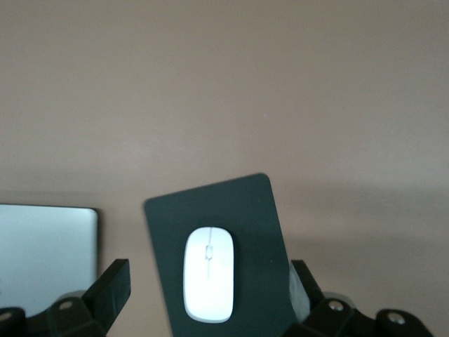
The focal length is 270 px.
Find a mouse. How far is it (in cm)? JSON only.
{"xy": [208, 276], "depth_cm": 31.5}
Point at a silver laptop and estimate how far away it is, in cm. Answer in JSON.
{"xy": [49, 253], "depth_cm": 34.9}
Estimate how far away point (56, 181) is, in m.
0.360
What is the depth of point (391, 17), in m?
0.316
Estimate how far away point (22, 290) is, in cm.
35.4
